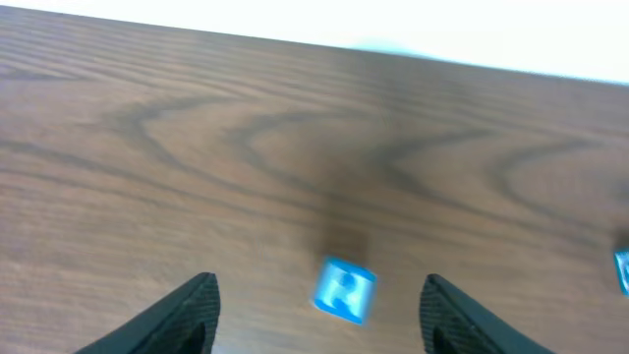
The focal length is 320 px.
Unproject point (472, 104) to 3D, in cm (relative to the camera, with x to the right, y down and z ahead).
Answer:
(13.1, -6.2, 26.8)

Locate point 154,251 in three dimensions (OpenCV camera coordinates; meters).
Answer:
(-0.111, 0.050, 0.218)

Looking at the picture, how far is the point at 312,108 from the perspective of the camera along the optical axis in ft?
0.853

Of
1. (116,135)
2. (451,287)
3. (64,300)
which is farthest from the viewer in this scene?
(116,135)

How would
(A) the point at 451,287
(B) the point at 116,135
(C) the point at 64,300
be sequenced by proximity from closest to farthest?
(A) the point at 451,287
(C) the point at 64,300
(B) the point at 116,135

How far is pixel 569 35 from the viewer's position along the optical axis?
0.252 metres

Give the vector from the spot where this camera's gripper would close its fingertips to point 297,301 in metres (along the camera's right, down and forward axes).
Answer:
(-0.012, 0.048, 0.115)

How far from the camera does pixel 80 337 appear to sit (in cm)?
19.8

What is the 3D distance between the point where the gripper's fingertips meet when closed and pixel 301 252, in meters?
0.128

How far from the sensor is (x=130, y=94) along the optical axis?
257 mm

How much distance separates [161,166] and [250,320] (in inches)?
5.05

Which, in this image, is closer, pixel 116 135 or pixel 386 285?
pixel 386 285

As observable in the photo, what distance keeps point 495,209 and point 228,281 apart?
20.0 centimetres

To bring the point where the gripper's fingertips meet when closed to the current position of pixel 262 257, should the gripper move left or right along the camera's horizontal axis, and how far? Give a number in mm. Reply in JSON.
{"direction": "left", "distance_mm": 36}

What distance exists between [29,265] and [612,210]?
421 mm

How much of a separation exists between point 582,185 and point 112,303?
0.352m

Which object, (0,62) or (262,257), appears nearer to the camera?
(262,257)

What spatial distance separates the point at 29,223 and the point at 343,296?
22.1 centimetres

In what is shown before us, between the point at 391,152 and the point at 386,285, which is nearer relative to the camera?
the point at 386,285

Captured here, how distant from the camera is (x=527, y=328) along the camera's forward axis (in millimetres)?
211

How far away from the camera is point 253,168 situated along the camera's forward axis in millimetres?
241

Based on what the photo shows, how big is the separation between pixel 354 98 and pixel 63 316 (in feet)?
0.835

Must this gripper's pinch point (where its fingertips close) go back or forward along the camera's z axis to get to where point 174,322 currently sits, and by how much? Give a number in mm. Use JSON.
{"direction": "back", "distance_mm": 27}

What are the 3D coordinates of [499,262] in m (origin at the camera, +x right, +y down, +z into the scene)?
(0.130, 0.060, 0.225)

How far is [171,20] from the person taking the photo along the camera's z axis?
0.281 m

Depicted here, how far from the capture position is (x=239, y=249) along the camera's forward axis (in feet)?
0.723

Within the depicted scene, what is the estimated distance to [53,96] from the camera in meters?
0.254
